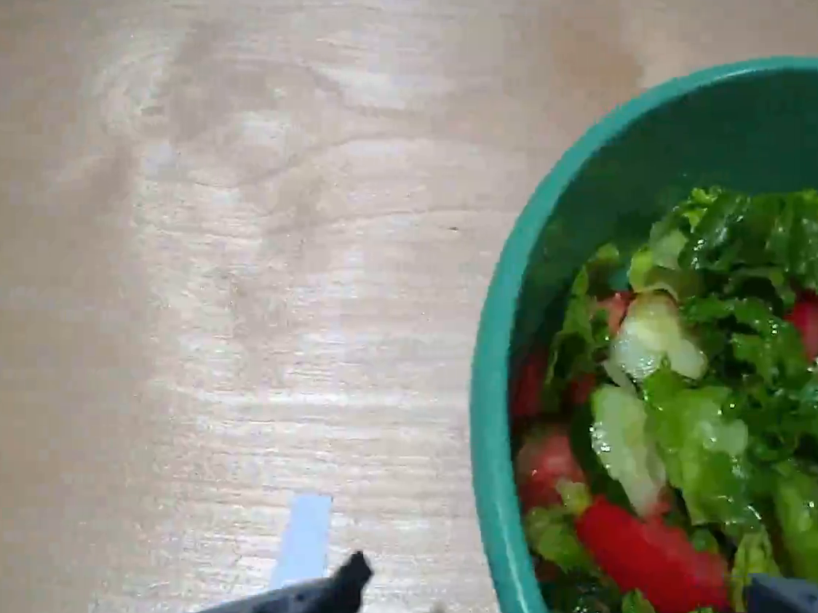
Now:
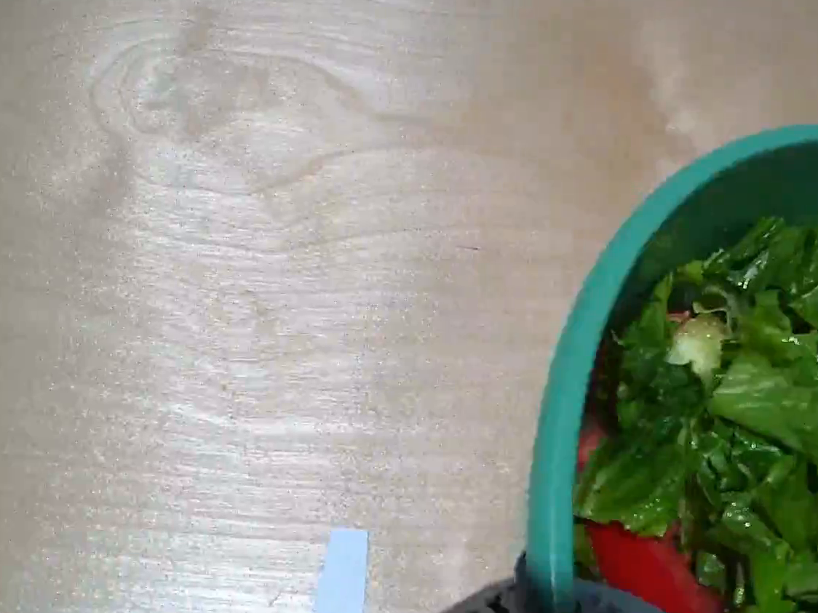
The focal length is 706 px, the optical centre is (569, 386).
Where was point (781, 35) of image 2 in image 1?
[781, 18]
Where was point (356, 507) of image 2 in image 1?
[322, 475]
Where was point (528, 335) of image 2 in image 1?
hidden
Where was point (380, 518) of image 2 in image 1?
[346, 485]
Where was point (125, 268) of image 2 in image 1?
[118, 257]
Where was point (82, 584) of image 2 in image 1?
[58, 545]
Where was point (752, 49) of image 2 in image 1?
[749, 32]
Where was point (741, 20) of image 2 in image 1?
[739, 6]
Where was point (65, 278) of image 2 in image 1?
[62, 268]
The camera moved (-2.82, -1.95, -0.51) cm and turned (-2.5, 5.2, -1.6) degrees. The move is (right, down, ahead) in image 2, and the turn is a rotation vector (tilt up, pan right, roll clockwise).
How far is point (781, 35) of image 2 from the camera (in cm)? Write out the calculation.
Same point in image 1: (781, 18)
Lens distortion: too large to triangulate
Estimated depth ≈ 35.7 cm
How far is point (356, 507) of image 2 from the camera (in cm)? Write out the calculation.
Same point in image 1: (322, 475)
Lens distortion: small
Corrected for the turn = (322, 475) rotated by (2.5, -5.2, 1.6) degrees = (247, 439)
Disparity in x = 247 - 356 = -109 px
Pixels from centre = 247 - 569 = -322 px
Depth = (focal length * move right - pixels from centre * move ahead) / disparity = (706 * (-2.82) - (-322) * (-0.51)) / (-109) = (-1990.92 - 164.22) / (-109) = -2155.14 / (-109) = 19.8 cm
